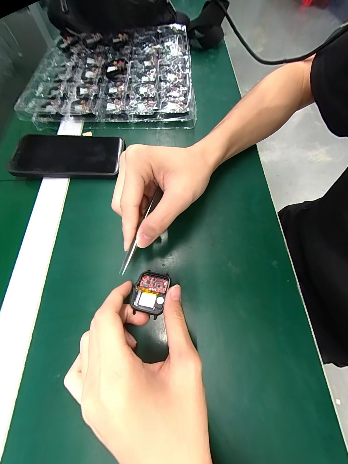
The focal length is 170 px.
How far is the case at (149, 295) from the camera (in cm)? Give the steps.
Opposite edges: (166, 274), (154, 320)
Real size across the line of sight: about 5.3 cm
Size in pixels = sqrt((166 - 154)^2 + (320 - 274)^2) = 48 px
Distance = focal length * real size / size in pixels = 170 * 5.3 / 48 = 18.8 cm
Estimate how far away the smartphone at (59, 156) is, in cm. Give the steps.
Opposite edges: (11, 157), (120, 156)
Real size across the line of sight: about 16.6 cm
Size in pixels = sqrt((120 - 11)^2 + (157 - 156)^2) = 109 px
Distance = focal length * real size / size in pixels = 170 * 16.6 / 109 = 25.9 cm
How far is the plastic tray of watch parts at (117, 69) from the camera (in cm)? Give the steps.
Opposite edges: (14, 105), (196, 102)
Real size across the line of sight: about 34.5 cm
Size in pixels = sqrt((196 - 14)^2 + (105 - 102)^2) = 182 px
Distance = focal length * real size / size in pixels = 170 * 34.5 / 182 = 32.2 cm
